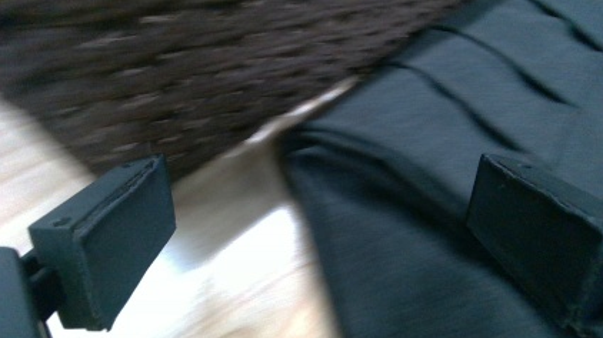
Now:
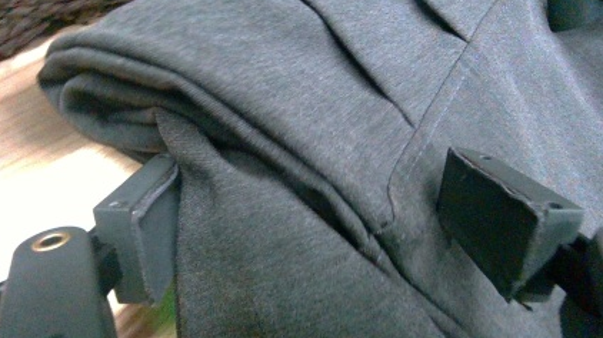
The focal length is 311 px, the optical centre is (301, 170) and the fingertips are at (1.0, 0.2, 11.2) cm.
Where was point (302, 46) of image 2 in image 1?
[447, 122]
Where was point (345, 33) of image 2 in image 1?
[477, 109]
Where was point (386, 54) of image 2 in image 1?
[511, 120]
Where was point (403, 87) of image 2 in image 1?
[530, 142]
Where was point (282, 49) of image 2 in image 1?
[434, 126]
